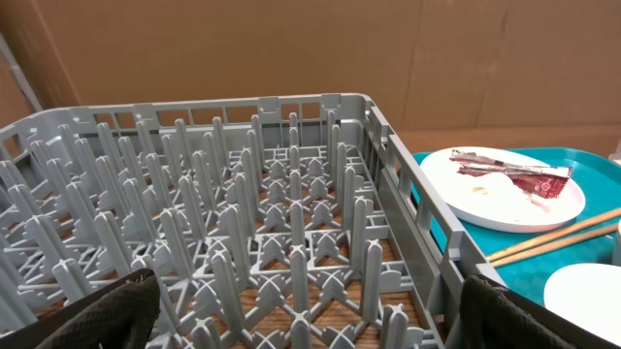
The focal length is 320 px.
<question>Which side edge of the frame is the white plate located at column 486, row 216 farthest from: right or left?</question>
<answer>left</answer>
<question>With col = int(2 * x / width), which index would the white plate located at column 486, row 216 get, column 1 or column 0?</question>
<answer>column 1</answer>
